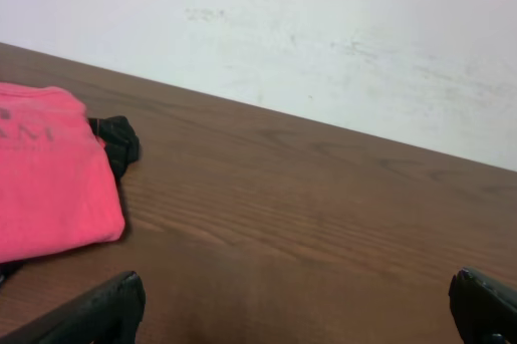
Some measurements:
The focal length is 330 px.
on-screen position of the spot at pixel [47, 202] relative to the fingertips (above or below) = above
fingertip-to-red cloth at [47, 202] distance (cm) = 26.0
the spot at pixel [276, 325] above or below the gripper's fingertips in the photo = below
